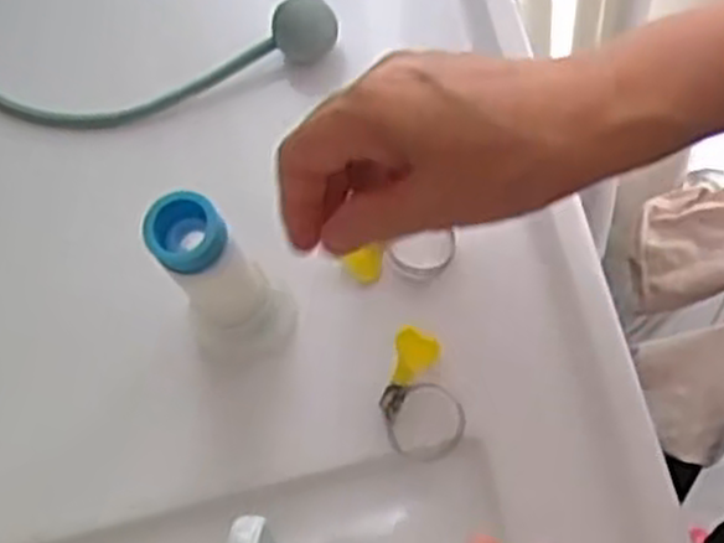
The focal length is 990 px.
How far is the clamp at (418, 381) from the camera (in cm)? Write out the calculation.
Edges: (396, 332), (440, 457)
Actual span ≈ 5.8 cm
Apparent span = √((440 - 396)² + (457 - 332)²) = 133 px
Depth = focal length × actual span / apparent span = 990 × 5.8 / 133 = 43.2 cm
